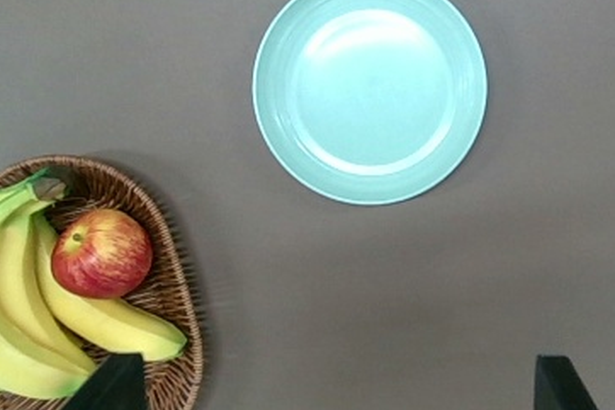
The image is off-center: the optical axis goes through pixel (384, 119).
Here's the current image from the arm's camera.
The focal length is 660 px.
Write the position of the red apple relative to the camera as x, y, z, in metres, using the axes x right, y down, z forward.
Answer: (-0.229, 0.111, 0.530)
